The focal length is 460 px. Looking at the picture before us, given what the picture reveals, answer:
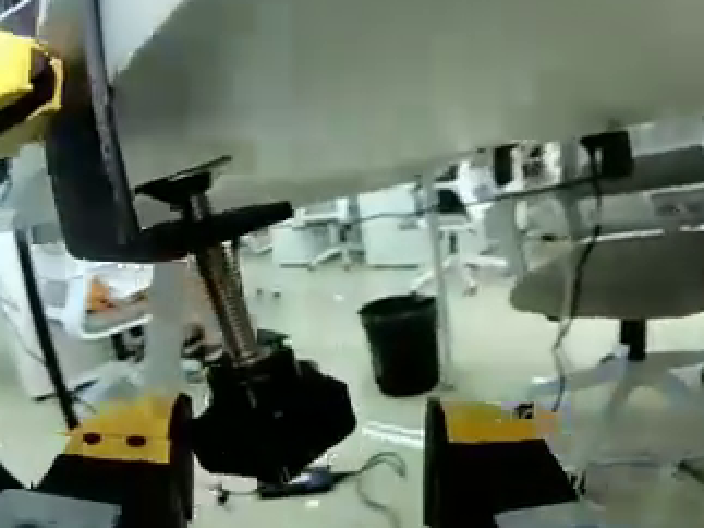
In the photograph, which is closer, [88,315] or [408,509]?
[408,509]

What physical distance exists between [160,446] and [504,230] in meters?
1.012

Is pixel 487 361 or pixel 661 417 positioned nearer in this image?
pixel 661 417

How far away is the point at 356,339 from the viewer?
2104mm

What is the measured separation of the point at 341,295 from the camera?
2.905m

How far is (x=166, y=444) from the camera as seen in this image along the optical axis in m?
0.082

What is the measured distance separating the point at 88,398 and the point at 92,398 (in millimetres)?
18

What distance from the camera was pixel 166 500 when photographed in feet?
0.223

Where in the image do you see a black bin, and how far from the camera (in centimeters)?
(402, 345), 144.0 centimeters

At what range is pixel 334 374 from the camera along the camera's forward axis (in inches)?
69.19

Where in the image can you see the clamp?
[101,99]

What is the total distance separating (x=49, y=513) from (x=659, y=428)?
1213mm

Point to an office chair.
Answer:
(630, 273)

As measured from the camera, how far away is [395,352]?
145.1 centimetres

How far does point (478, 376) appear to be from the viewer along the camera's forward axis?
4.918 feet

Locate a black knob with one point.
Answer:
[275, 413]

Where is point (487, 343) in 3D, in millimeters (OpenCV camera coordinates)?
(529, 326, 1749)

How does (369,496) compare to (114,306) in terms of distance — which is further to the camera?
(114,306)

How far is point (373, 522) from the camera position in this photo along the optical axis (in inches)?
35.40

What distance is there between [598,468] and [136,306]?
1490mm

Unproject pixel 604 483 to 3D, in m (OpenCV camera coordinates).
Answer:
(0.543, 0.500, 0.807)
